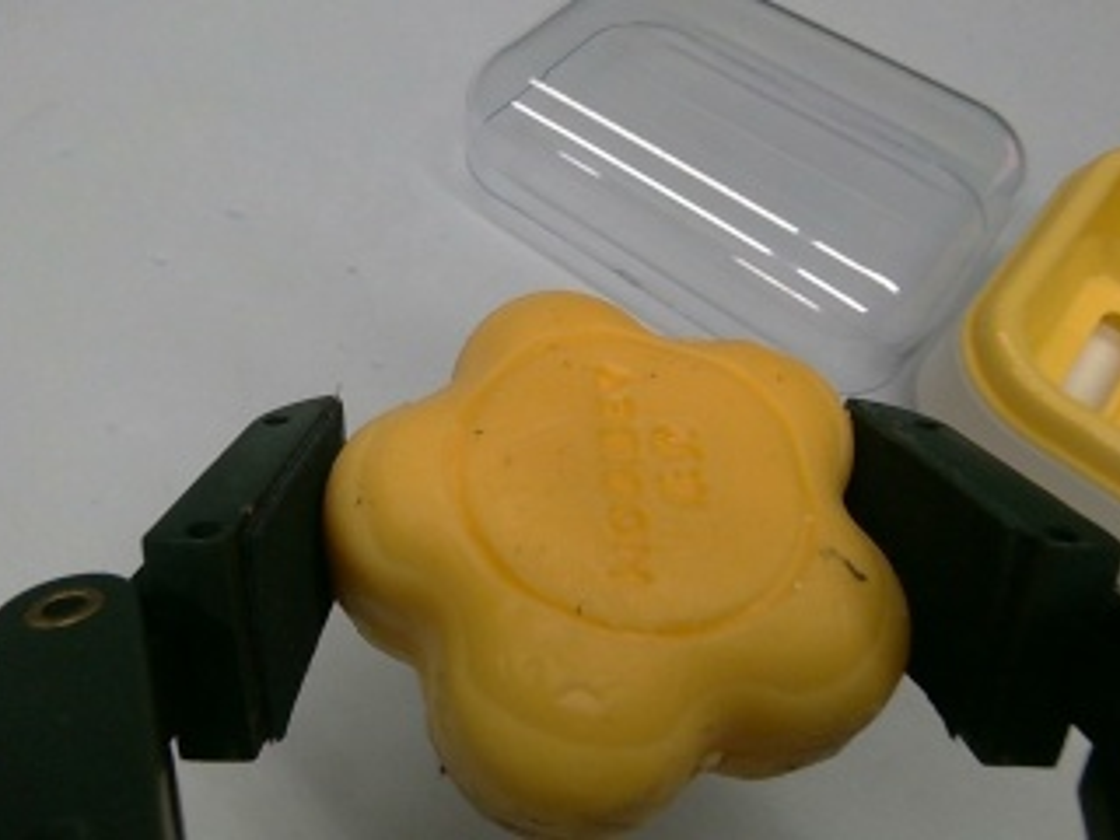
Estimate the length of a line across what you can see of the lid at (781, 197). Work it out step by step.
Physical size: about 14.8 cm
Opposite edges: (494, 59), (964, 285)
Size in pixels = sqrt((964 - 494)^2 + (285 - 59)^2) = 522 px
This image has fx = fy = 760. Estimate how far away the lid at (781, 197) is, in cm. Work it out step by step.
Distance from the camera = focal length * physical size / size in pixels = 760 * 14.8 / 522 = 21.5 cm
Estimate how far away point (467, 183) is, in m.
0.205
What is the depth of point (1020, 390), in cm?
13.9
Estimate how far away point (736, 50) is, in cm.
23.9
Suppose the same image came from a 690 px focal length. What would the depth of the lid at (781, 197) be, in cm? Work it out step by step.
Distance from the camera = focal length * physical size / size in pixels = 690 * 14.8 / 522 = 19.6 cm
